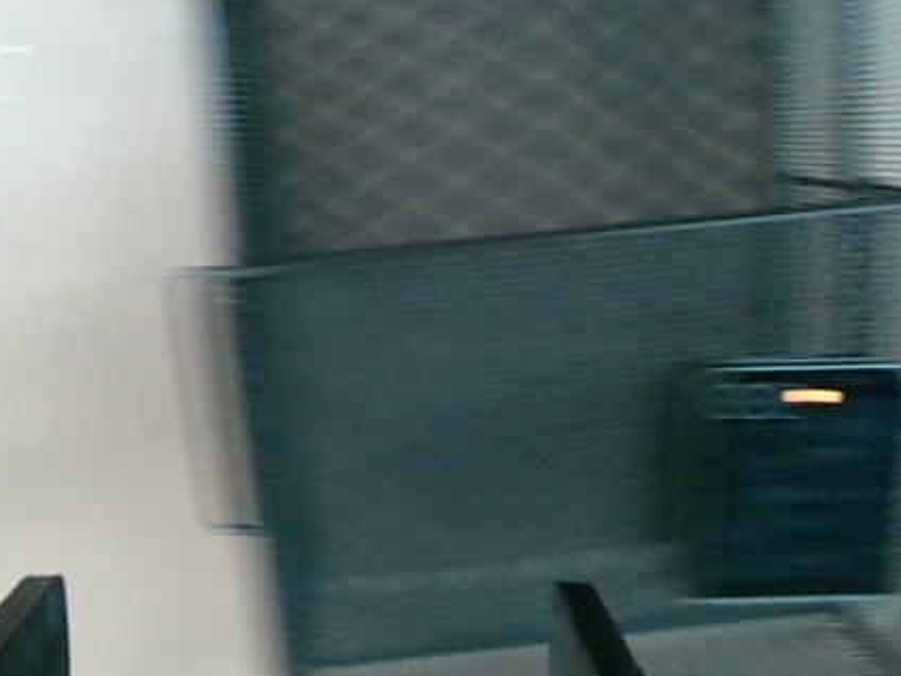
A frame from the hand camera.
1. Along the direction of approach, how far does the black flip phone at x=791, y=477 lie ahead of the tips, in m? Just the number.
0.099
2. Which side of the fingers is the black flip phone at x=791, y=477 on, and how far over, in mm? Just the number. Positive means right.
148
